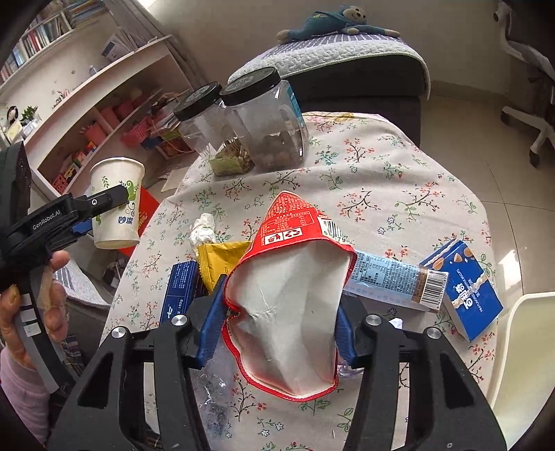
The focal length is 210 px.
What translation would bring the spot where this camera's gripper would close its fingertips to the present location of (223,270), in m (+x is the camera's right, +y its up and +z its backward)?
(-0.057, -0.009, -0.085)

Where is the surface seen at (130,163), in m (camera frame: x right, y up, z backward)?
(-0.143, 0.061, -0.166)

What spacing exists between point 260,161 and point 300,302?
0.297m

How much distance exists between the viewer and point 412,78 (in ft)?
1.108

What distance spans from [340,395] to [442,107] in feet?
3.802

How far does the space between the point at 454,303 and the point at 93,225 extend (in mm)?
344

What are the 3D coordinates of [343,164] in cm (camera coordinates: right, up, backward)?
(9.6, 9.1, -29.5)

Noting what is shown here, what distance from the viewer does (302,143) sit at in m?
0.335

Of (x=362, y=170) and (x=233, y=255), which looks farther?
(x=362, y=170)

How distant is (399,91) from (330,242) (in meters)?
0.532

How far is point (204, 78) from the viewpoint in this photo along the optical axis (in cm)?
106.7

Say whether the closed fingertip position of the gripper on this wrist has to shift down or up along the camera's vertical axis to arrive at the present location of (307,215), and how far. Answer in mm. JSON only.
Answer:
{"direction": "up", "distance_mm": 42}

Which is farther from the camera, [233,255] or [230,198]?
[230,198]

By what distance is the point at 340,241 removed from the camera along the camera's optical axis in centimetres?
9.1

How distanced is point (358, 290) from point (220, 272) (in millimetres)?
135

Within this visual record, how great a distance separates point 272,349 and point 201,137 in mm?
332

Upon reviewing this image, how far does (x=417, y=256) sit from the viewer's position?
0.195 m

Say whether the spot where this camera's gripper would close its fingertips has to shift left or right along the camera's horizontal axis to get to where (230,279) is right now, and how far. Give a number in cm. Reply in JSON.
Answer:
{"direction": "left", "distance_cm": 2.3}

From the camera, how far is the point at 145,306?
0.954 ft

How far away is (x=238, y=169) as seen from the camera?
376 millimetres

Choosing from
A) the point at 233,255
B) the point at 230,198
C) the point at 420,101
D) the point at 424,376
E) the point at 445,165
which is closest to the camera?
the point at 424,376

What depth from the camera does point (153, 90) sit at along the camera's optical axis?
3.262ft

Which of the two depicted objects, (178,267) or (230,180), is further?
(230,180)

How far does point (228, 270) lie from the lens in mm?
216

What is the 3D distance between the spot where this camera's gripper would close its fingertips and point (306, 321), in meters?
0.042

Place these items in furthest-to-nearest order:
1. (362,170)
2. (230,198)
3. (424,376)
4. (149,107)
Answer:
(149,107) → (230,198) → (362,170) → (424,376)

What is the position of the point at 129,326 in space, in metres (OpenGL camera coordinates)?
(-0.258, -0.173, -0.277)
